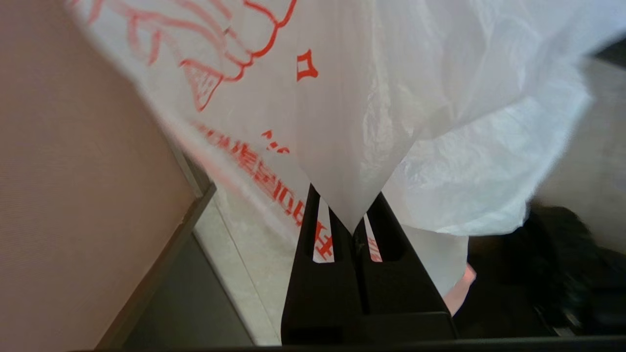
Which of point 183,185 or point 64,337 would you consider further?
point 183,185

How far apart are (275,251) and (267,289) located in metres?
0.106

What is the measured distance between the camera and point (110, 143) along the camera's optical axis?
1.248 feet

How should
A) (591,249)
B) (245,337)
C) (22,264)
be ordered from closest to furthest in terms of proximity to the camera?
(22,264) → (591,249) → (245,337)

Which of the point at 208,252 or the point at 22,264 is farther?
the point at 208,252

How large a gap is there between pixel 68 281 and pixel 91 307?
1.59 inches

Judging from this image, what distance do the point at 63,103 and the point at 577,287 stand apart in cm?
57.7

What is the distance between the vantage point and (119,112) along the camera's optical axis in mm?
397

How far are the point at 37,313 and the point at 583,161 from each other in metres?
0.689

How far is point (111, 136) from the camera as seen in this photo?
38.2 centimetres

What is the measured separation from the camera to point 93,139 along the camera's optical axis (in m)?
0.356

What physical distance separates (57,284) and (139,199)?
139mm

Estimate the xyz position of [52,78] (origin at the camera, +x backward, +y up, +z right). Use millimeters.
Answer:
(-316, 100, -260)

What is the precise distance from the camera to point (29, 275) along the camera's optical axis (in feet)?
0.909

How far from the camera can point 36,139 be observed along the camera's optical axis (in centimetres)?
29.4

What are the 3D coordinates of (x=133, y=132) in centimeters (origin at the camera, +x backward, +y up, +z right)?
(-41.9, 6.2, -23.8)

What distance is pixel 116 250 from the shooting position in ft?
1.226

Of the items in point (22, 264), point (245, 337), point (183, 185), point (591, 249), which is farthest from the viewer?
point (245, 337)

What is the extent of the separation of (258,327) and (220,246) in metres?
0.231

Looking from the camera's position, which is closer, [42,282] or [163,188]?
[42,282]

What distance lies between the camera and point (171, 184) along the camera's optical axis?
0.486 metres

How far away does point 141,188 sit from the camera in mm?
424

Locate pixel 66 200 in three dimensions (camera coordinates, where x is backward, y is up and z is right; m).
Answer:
(-0.318, -0.022, -0.248)
